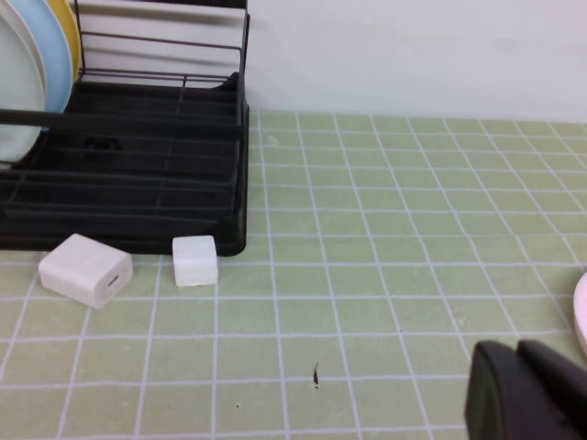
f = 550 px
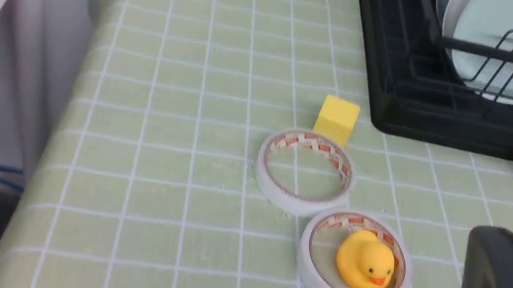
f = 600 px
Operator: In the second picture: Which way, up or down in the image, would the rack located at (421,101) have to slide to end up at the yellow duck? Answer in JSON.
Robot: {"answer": "down"}
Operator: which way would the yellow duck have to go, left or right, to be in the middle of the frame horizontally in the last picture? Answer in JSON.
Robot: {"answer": "left"}
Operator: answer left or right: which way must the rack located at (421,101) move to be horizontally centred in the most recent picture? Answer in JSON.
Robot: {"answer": "left"}
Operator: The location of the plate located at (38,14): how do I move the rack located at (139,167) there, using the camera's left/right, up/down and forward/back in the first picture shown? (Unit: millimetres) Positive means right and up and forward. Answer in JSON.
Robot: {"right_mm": -68, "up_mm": 124, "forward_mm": -71}
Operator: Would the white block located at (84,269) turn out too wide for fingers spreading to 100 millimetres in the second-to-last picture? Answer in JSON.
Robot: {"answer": false}
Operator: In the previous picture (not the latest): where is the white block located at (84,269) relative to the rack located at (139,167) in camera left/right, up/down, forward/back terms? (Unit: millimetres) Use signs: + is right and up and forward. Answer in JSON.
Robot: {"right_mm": -8, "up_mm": -94, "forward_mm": -126}
